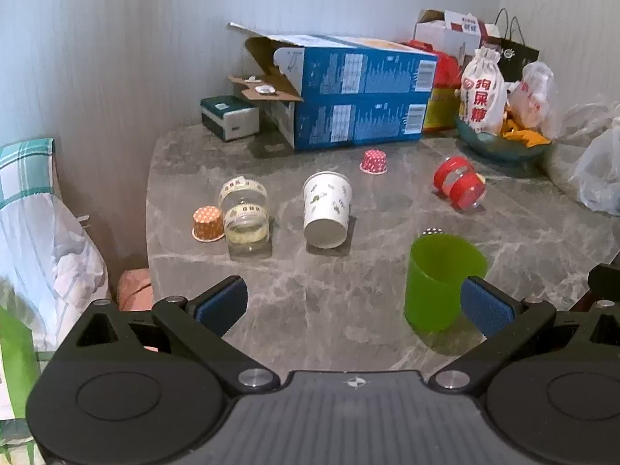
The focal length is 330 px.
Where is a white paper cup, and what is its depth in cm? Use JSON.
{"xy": [326, 191], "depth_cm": 40.2}
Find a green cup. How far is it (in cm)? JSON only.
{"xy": [441, 261], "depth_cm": 31.6}
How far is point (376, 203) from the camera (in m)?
0.503
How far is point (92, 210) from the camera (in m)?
0.667
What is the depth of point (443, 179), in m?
0.509
